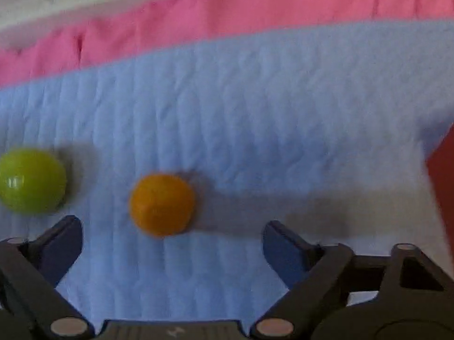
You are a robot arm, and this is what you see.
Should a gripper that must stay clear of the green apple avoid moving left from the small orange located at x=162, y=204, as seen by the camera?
Yes
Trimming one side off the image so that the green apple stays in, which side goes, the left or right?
Right
